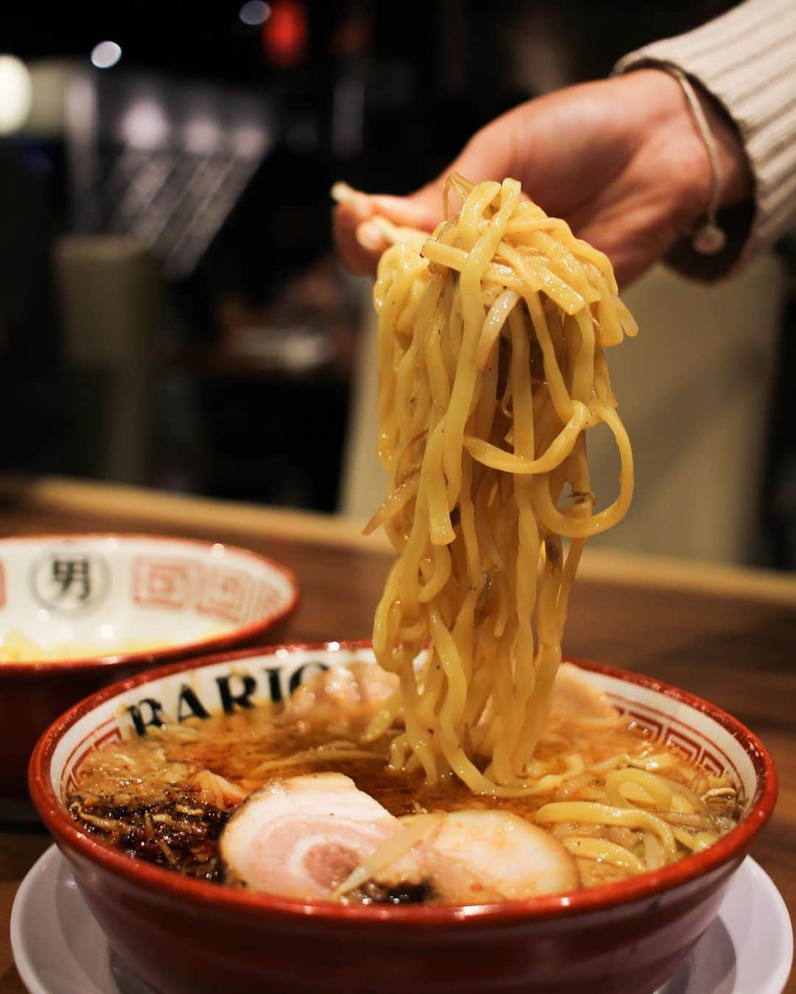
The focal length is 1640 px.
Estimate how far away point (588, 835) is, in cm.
31.9
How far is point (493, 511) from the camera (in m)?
0.352
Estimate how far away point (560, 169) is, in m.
0.511
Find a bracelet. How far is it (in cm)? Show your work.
Position in the image: (707, 228)
Opposite edges: (682, 71), (716, 253)
Apparent size = √((716 - 682)² + (253 - 71)²) = 185 px
True size ≈ 6.0 cm
Distance from the camera = focal length × true size / apparent size = 1640 × 6.0 / 185 = 53.2 cm
